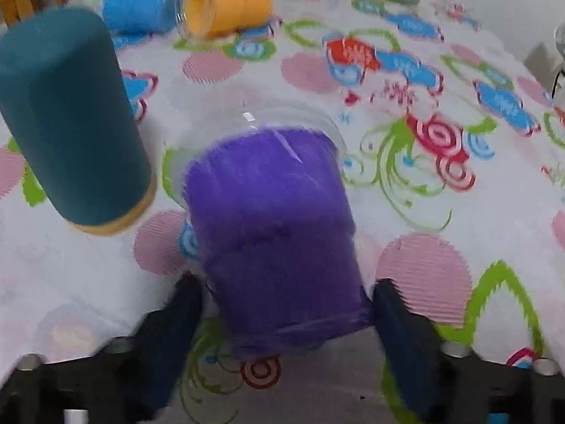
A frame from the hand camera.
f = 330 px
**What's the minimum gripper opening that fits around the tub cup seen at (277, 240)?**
Around 5.5cm.

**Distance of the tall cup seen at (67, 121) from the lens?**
Around 10.3cm.

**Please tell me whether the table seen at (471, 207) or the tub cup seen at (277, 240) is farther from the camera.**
The table.

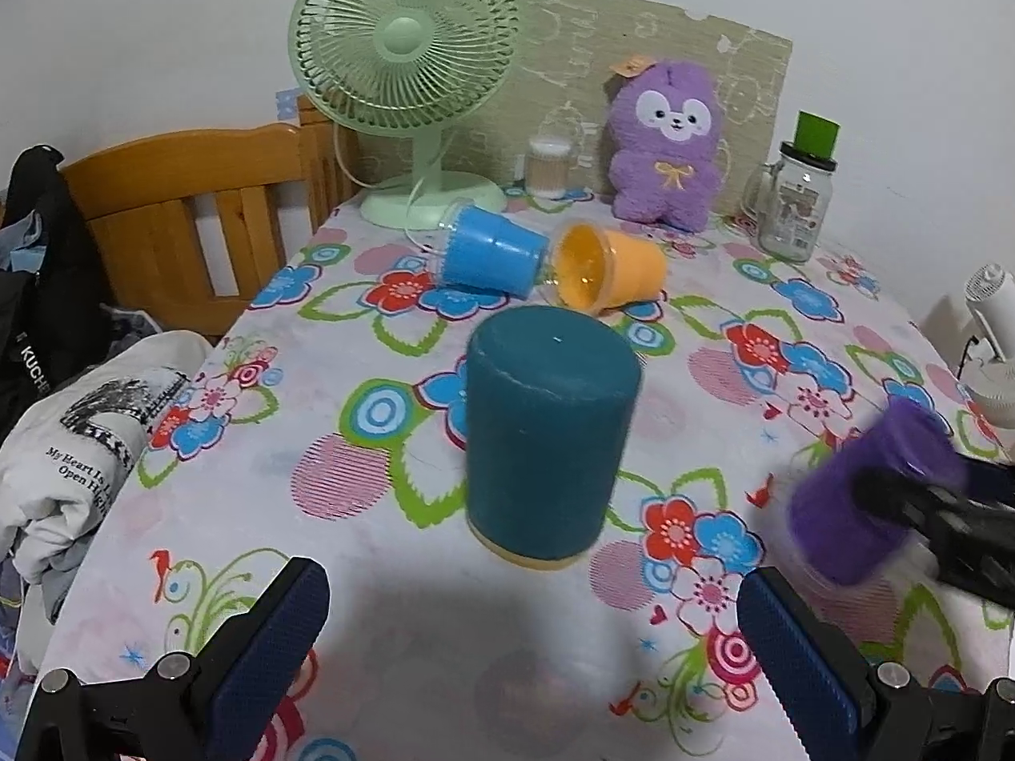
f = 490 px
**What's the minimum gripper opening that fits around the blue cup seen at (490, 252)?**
Around 7.6cm.

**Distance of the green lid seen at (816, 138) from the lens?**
Around 41.7cm.

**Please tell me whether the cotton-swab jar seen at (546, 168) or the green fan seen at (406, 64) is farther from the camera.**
The cotton-swab jar.

